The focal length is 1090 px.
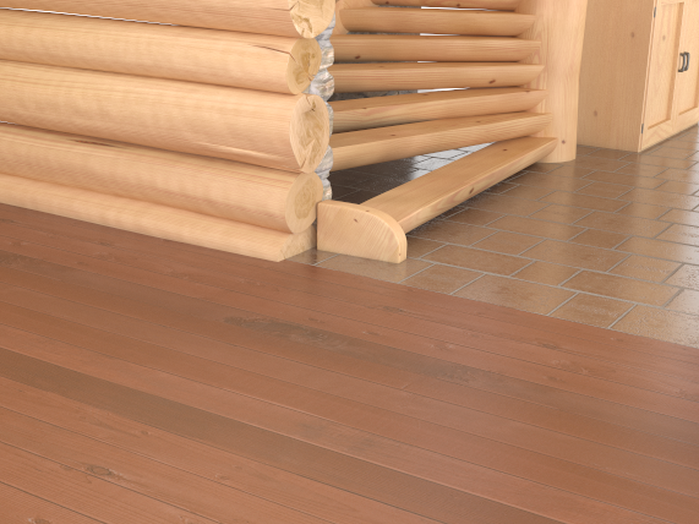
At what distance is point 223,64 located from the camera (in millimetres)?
5756

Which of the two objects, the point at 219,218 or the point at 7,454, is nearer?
the point at 7,454

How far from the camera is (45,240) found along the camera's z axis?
613 centimetres

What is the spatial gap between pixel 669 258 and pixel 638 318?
3.53 ft

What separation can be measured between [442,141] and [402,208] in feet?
4.02

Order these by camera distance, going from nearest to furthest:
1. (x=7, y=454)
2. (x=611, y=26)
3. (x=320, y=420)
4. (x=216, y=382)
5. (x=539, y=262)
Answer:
(x=7, y=454) → (x=320, y=420) → (x=216, y=382) → (x=539, y=262) → (x=611, y=26)

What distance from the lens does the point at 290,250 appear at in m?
5.93

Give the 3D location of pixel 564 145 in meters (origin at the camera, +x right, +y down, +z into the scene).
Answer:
(1.69, -0.91, 8.47)

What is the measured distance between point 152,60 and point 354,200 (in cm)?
175

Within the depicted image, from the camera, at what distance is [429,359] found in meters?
4.58

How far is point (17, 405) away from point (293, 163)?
216 cm

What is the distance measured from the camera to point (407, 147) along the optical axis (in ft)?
22.9

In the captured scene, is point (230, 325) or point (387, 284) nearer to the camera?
point (230, 325)

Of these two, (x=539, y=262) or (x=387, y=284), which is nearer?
(x=387, y=284)

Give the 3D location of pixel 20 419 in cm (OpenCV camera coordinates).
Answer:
(-120, 57, 396)

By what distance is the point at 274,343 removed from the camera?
472 centimetres

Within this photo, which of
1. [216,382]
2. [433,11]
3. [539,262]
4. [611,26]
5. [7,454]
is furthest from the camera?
[611,26]

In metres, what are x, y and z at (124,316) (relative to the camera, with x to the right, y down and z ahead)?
(-1.03, 0.25, 5.00)

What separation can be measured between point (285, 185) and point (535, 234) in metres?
1.62

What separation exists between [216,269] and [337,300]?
2.55 ft

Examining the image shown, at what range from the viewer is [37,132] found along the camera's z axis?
6.82m

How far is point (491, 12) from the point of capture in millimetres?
8242

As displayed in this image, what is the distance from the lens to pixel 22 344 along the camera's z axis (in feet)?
15.2
